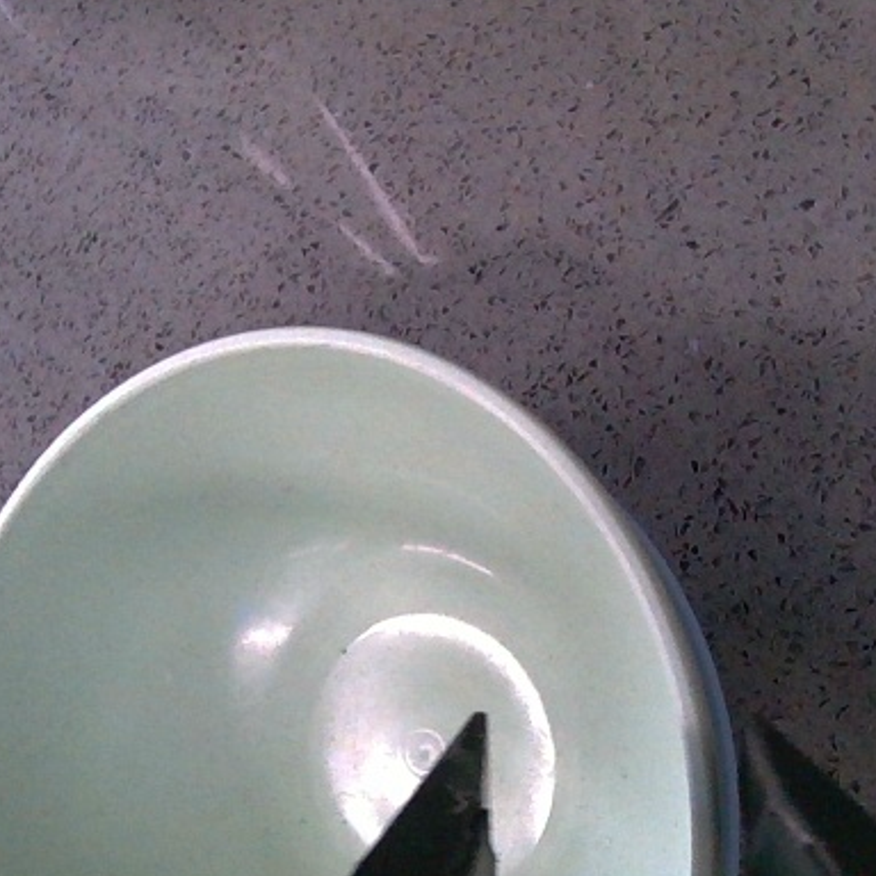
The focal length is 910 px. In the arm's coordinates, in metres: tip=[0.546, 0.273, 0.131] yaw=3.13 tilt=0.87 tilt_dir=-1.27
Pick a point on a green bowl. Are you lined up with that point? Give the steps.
Green bowl: pixel (304, 546)
Going straight down, the gripper lands at: (705, 767)
Offset right in the picture ~ -0.067 m
Offset up in the picture ~ 0.039 m
Picture right, in the arm's axes = (cos(yaw), sin(yaw)) = (cos(3.13), sin(3.13)) = (-1.000, 0.012)
Picture up, in the arm's axes = (-sin(yaw), cos(yaw)) = (-0.012, -1.000)
Move = offset right * picture right + offset up * picture up = -0.067 * (-1.000, 0.012) + 0.039 * (-0.012, -1.000) = (0.067, -0.040) m
New position = tip + move = (0.546, 0.273) + (0.067, -0.040) = (0.613, 0.233) m
Distance to move = sqrt(0.067**2 + (-0.040)**2) = 0.078 m
Lined up (within 0.02 m)? 0.078 >= 0.02, so no
